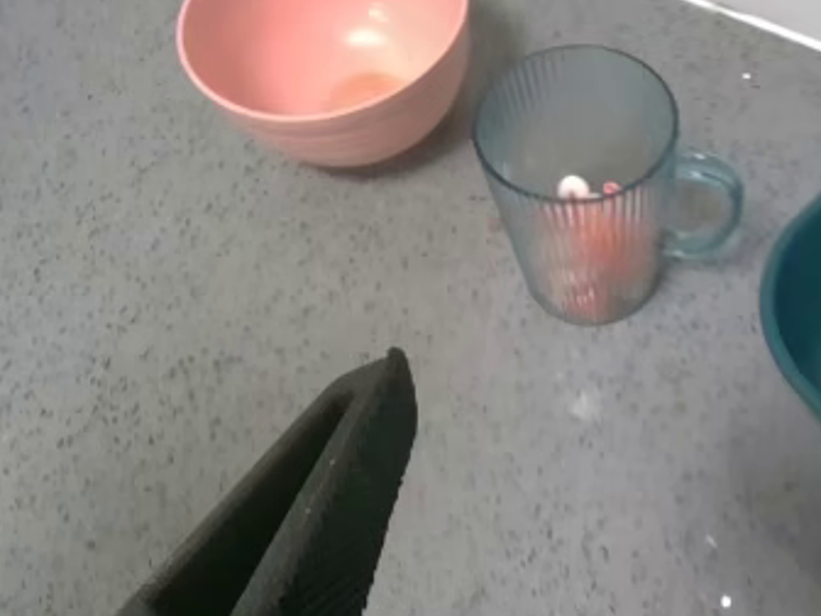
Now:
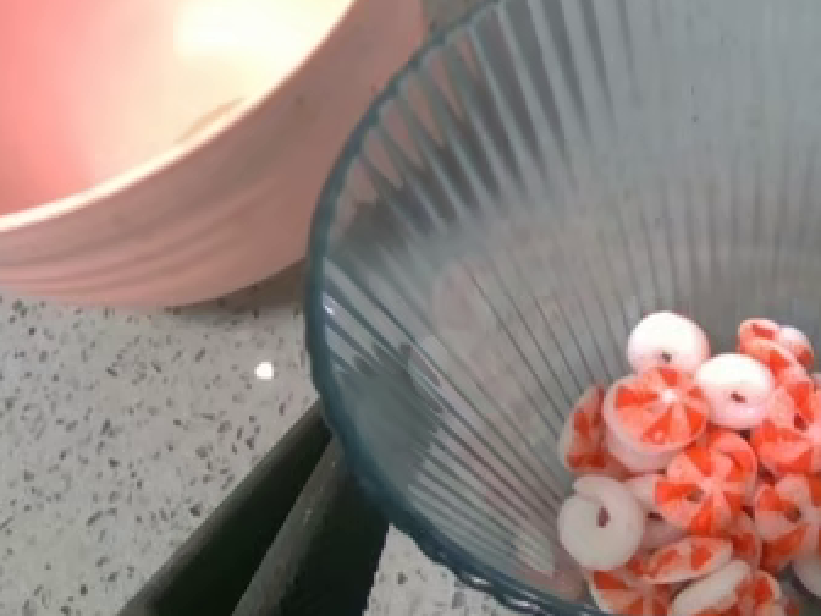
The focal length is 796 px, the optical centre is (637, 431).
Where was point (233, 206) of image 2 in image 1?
[392, 122]
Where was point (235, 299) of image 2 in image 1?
[362, 173]
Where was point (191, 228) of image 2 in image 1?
[376, 129]
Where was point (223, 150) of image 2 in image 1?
[398, 99]
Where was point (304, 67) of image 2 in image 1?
[429, 69]
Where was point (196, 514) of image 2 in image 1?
[352, 263]
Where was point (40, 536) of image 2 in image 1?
[276, 270]
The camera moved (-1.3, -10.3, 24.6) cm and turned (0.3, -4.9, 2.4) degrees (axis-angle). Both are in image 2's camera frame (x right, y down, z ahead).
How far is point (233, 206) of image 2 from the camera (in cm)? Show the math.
Same point in image 1: (392, 122)
Lens distortion: small
Corrected for the turn = (392, 122) rotated by (-0.3, 4.9, -2.4) degrees = (453, 143)
Disparity in x = 453 - 233 = 220 px
Pixels from centre = 453 - 637 = -184 px
Depth = (focal length * move right - pixels from centre * move ahead) / disparity = (796 * (-1.3) - (-184) * 24.6) / 220 = (-1034.8 - (-4526.4)) / 220 = 3491.6 / 220 = 15.9 cm
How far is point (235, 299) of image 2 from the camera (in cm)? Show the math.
Same point in image 1: (362, 173)
Lens distortion: small
Corrected for the turn = (362, 173) rotated by (-0.3, 4.9, -2.4) degrees = (426, 194)
Disparity in x = 426 - 235 = 191 px
Pixels from centre = 426 - 637 = -211 px
Depth = (focal length * move right - pixels from centre * move ahead) / disparity = (796 * (-1.3) - (-211) * 24.6) / 191 = (-1034.8 - (-5190.6)) / 191 = 4155.8 / 191 = 21.8 cm
